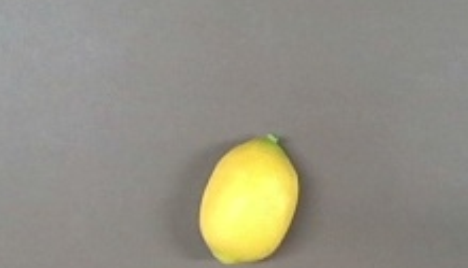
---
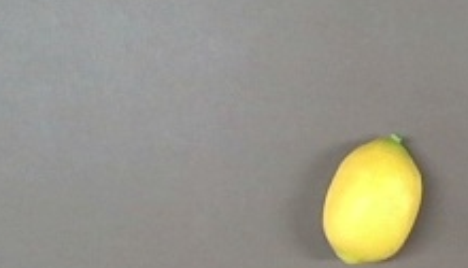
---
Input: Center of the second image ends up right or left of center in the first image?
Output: Left.
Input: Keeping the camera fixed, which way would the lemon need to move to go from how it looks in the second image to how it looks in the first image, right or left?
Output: Left.
